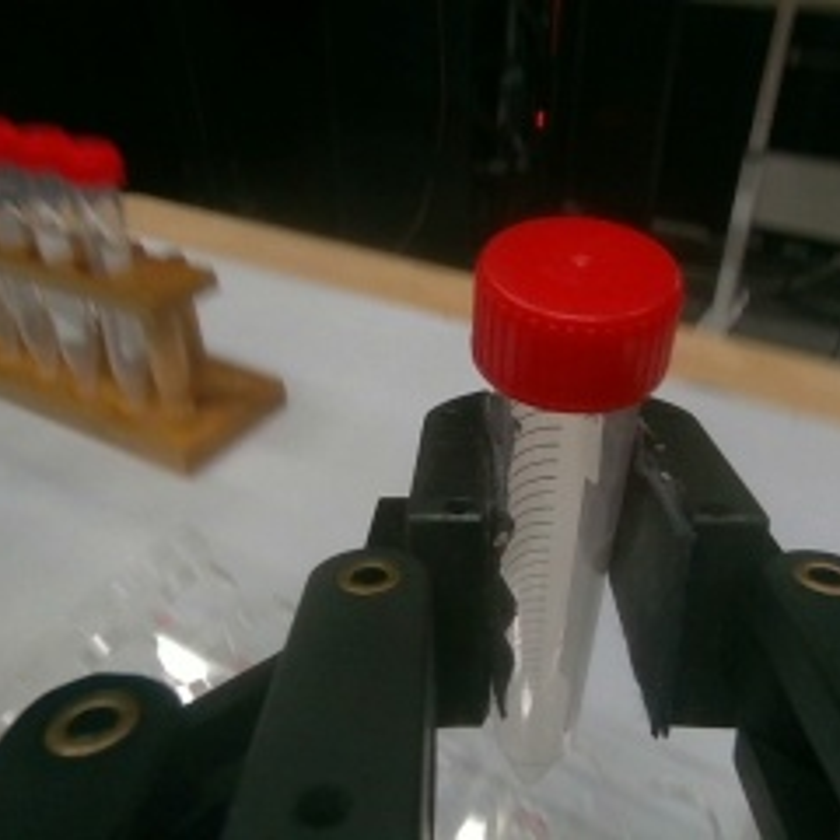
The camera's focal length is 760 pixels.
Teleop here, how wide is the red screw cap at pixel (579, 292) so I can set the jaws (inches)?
0.7

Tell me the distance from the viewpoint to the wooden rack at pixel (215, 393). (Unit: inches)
14.1

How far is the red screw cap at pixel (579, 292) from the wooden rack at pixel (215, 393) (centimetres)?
32.5

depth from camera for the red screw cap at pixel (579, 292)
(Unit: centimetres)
6.2

